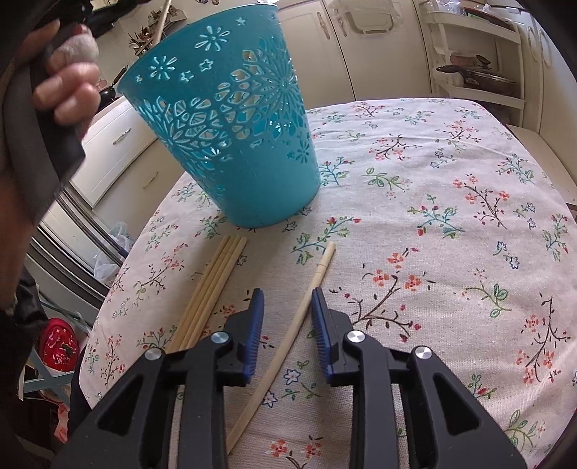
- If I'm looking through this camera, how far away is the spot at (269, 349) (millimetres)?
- The spot at (269, 349) has a depth from the camera of 119 mm.
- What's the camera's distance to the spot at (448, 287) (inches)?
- In camera coordinates, the spot at (448, 287) has a depth of 4.0 in.
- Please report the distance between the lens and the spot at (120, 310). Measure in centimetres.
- Relative to the camera, the spot at (120, 310) sits at a depth of 18.4 cm.
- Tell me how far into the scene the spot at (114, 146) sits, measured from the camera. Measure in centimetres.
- From the lens, the spot at (114, 146) is about 80.4 cm away.
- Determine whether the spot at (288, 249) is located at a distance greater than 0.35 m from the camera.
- No.
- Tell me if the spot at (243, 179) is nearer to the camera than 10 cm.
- No.
